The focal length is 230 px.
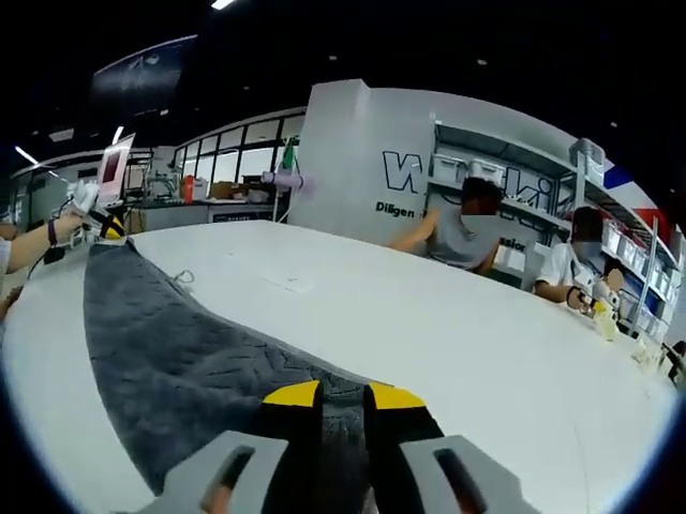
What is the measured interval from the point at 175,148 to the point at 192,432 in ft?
25.733

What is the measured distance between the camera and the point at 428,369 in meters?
0.241

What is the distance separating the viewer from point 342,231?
9.504 ft

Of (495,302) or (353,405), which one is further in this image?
(495,302)

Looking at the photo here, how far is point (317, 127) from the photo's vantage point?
259.3 centimetres

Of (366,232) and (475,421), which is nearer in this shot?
(475,421)

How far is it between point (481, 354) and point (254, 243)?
2.223ft

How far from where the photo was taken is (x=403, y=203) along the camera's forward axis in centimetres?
265.0

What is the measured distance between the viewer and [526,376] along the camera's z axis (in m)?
0.223

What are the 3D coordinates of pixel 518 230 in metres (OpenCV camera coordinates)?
(1.971, -0.501, 1.997)

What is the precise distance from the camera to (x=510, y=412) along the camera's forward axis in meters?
0.166

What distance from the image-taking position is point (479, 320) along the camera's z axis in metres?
0.387

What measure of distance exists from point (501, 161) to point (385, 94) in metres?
1.753

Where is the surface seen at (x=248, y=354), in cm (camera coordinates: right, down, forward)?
(-9.0, 7.4, 18.5)

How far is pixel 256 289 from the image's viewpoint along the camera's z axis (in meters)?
0.377

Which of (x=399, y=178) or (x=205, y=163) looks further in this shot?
(x=205, y=163)

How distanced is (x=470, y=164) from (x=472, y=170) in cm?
7.5
